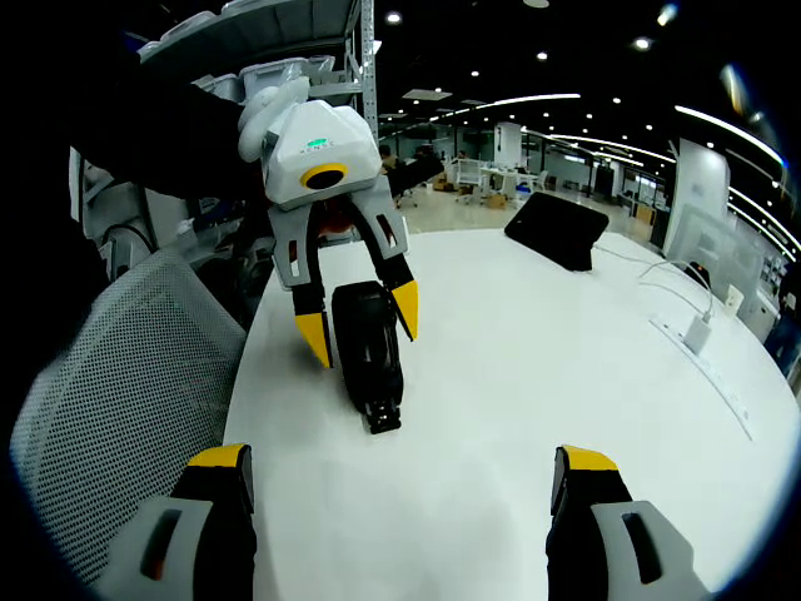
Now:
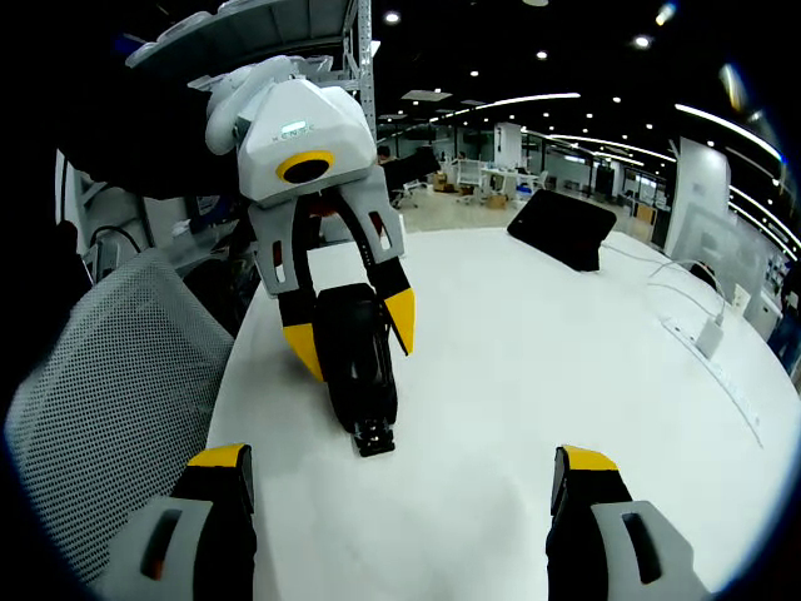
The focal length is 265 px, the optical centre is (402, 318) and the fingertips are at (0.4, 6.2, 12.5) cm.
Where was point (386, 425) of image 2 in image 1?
[393, 405]
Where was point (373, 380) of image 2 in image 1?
[383, 364]
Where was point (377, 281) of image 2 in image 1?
[384, 274]
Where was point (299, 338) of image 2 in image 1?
[310, 326]
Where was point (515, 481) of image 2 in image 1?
[511, 476]
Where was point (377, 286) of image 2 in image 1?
[384, 279]
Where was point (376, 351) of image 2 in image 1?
[386, 338]
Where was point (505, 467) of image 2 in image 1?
[501, 462]
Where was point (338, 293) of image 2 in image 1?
[353, 289]
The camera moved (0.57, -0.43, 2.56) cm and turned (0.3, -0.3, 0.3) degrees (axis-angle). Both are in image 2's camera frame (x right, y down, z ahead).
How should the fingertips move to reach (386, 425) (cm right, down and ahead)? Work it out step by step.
Match in image 1: (393, 405)
Lens distortion: too large to triangulate
Depth by eye ≈ 16.4 cm
Right of the camera ≈ -1.1 cm
Down from the camera ≈ 7.0 cm
Offset = (right, down, depth) − fingertips = (-1.1, 7.0, 16.4) − (0.4, 6.2, 12.5) = (-1.5, 0.8, 3.9) cm
Between the fingers? no
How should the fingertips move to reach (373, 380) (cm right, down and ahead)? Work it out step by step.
Match in image 1: (383, 364)
Lens distortion: too large to triangulate
Depth by eye ≈ 15.6 cm
Right of the camera = (x − centre x) × depth ÷ focal length = (373 − 402) × 15.6 ÷ 265 = -1.7 cm
Down from the camera = (y − centre y) × depth ÷ focal length = (380 − 318) × 15.6 ÷ 265 = 3.6 cm
Offset = (right, down, depth) − fingertips = (-1.7, 3.6, 15.6) − (0.4, 6.2, 12.5) = (-2.1, -2.6, 3.1) cm
Between the fingers? no
